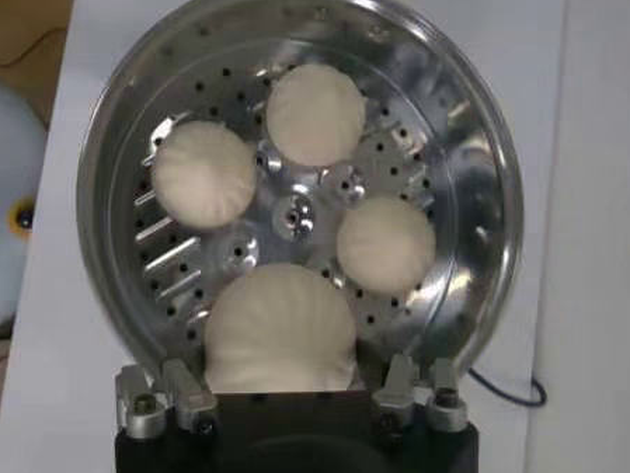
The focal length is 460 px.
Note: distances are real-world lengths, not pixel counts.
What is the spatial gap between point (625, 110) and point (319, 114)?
20.59 inches

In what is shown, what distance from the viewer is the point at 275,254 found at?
36.4 centimetres

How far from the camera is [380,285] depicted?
1.150 ft

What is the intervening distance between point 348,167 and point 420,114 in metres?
0.072

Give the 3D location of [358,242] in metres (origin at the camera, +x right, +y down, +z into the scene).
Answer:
(0.031, 0.004, 0.347)

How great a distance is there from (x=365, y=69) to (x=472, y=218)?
0.481ft

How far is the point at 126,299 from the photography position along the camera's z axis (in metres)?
0.313

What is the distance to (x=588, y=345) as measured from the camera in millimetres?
602

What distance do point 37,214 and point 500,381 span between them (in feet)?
1.841

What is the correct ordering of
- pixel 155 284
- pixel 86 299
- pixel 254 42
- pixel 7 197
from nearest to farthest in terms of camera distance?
pixel 155 284 < pixel 254 42 < pixel 86 299 < pixel 7 197

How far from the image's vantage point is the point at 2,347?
1.074 meters

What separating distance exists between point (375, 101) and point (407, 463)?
0.317 metres

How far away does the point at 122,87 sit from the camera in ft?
0.932

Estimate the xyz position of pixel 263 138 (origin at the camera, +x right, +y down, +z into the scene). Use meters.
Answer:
(-0.042, -0.078, 0.372)

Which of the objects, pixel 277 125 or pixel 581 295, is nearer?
pixel 277 125

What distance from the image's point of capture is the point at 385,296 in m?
0.382

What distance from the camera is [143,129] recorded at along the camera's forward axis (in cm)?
34.8

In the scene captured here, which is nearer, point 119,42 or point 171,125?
point 171,125

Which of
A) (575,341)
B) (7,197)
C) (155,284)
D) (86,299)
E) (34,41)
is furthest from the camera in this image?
(34,41)

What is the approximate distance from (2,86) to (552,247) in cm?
107.9

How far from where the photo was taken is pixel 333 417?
0.151m

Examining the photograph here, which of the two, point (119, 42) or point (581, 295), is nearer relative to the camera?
point (119, 42)

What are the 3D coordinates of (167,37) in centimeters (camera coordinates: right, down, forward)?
(-9.5, -12.8, 29.2)
